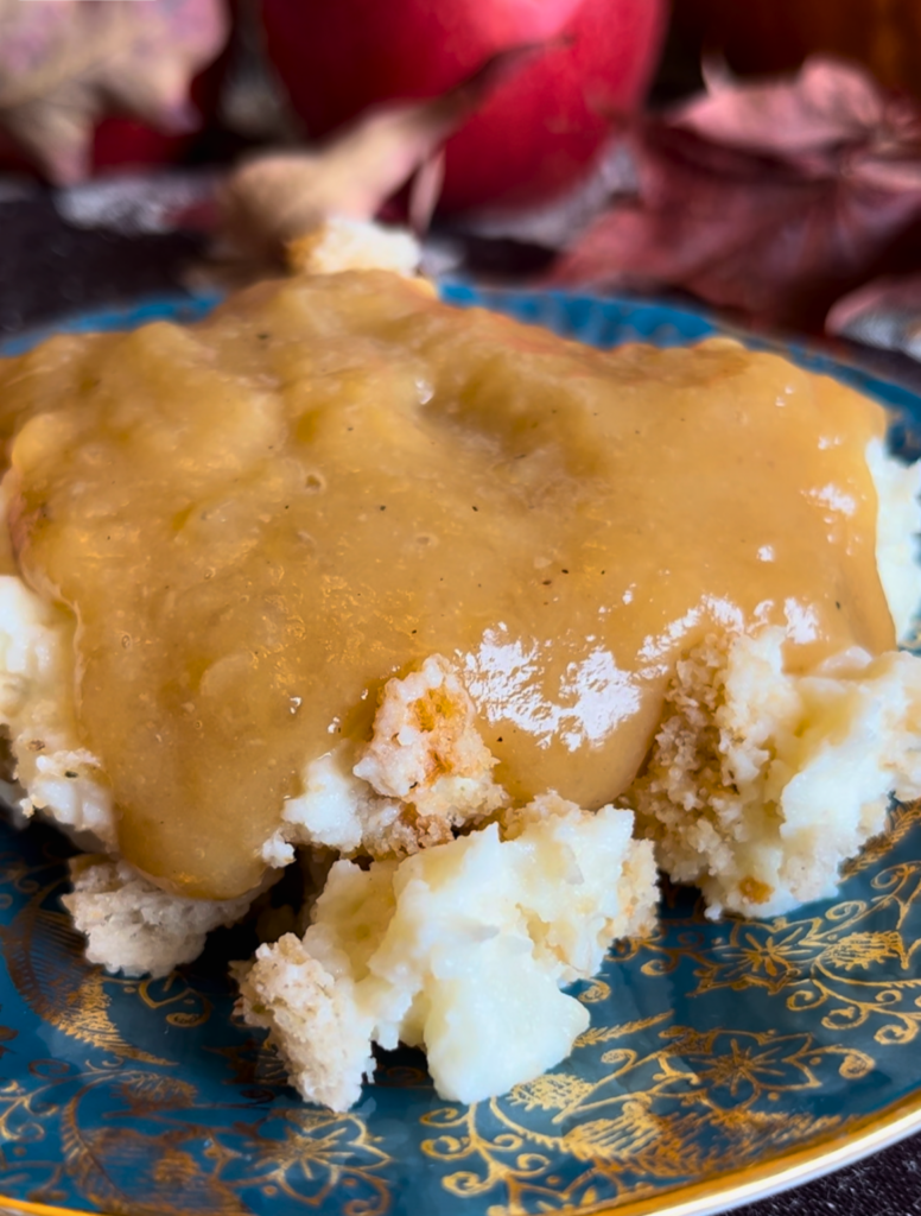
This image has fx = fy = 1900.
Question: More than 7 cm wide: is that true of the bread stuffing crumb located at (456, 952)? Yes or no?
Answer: No

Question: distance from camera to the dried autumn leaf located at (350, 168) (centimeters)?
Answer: I'd say 39 cm.

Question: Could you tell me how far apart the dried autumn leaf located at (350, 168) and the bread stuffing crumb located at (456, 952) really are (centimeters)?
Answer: My estimate is 21 cm.

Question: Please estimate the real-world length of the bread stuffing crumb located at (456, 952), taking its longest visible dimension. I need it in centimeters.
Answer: It's about 5 cm long.

